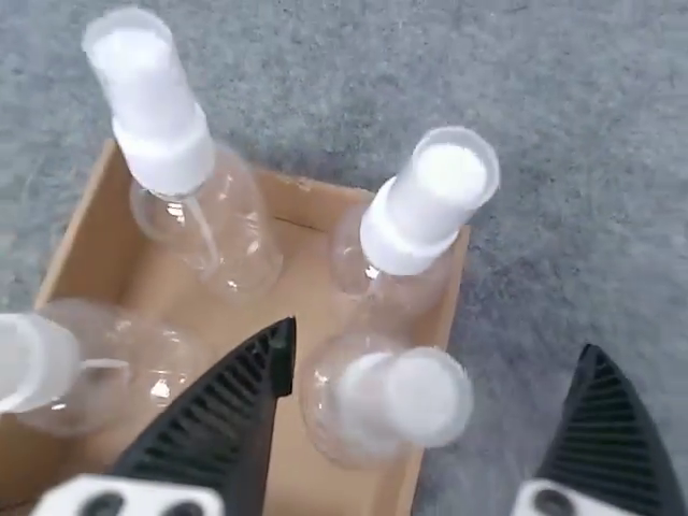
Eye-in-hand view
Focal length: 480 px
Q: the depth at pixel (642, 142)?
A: 0.291 m
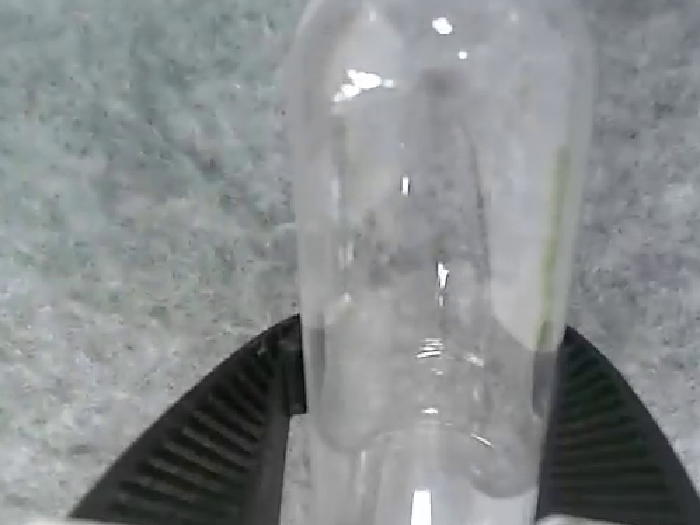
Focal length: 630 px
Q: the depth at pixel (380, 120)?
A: 0.118 m
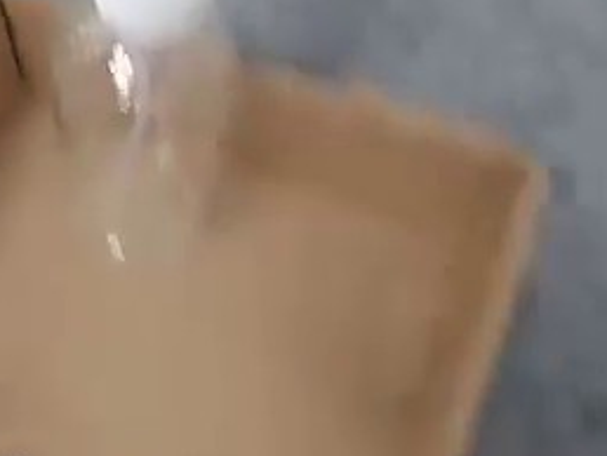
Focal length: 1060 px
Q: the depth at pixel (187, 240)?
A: 0.312 m
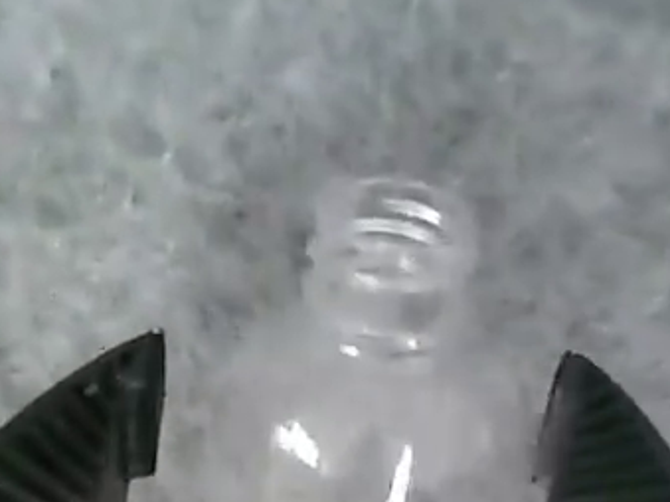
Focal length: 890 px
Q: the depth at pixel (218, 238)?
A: 0.126 m
